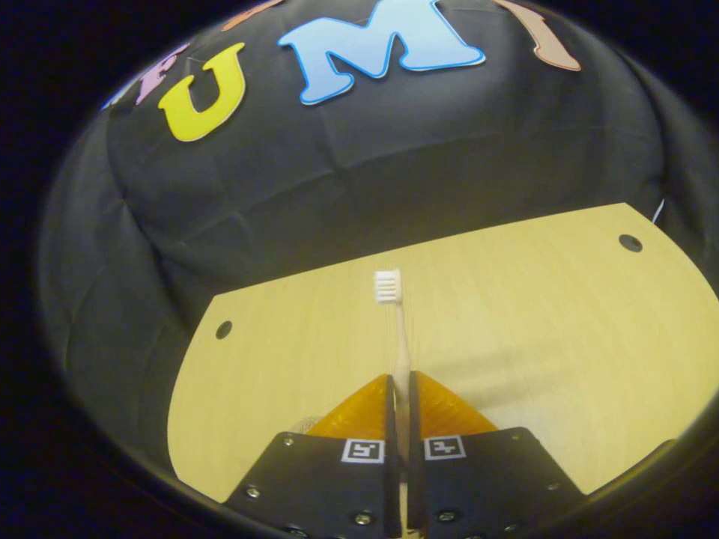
What is the direct line distance between the desktop at [553, 314] and point [300, 218] in mm?
501 millimeters
What's the camera's distance to point [348, 191] in mm?
448 millimeters
When you look at this picture and think about how far things are from the camera, which would you say is nearer, point [216, 377] or the desktop at [553, 314]?
the desktop at [553, 314]
Depth of point [565, 253] from the viewer in mm?
314 millimeters
Estimate the camera's range to point [408, 120]. (in mm)
343 millimeters
Calculate the distance from point [565, 253] to point [216, 377]. (in mm)
709 millimeters
How much distance separates the camera from point [300, 218] in mm?
495 millimeters
